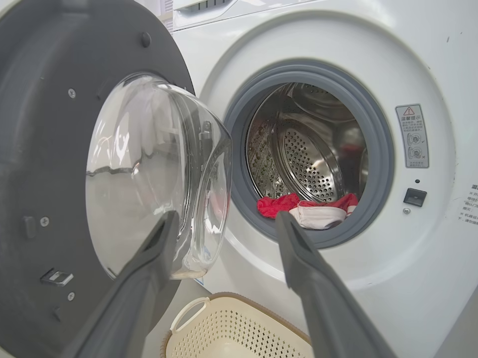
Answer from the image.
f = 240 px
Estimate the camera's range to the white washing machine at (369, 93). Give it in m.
The depth is 0.325 metres.
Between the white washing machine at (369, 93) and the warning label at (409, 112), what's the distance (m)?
Approximately 0.055 metres.
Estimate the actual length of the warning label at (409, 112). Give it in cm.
I make the warning label at (409, 112) about 8.1 centimetres.
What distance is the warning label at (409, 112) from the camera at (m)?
About 0.297 metres from the camera.
